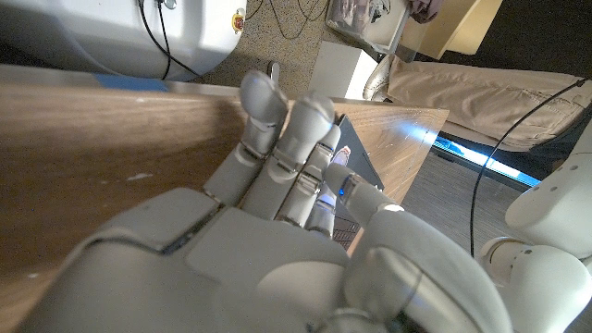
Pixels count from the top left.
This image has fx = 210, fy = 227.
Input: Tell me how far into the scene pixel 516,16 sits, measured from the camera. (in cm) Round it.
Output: The camera is separated from pixel 516,16 by 101 cm.
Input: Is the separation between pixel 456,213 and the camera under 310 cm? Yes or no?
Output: Yes.
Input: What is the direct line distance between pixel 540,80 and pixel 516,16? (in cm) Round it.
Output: The segment joining pixel 540,80 and pixel 516,16 has a length of 47 cm.
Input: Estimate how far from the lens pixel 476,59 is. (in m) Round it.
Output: The z-distance from the camera to pixel 476,59 is 1.14 m.
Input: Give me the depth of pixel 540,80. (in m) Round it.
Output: Pixel 540,80 lies at roughly 0.79 m from the camera.
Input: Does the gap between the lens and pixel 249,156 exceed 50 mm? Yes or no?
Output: Yes.
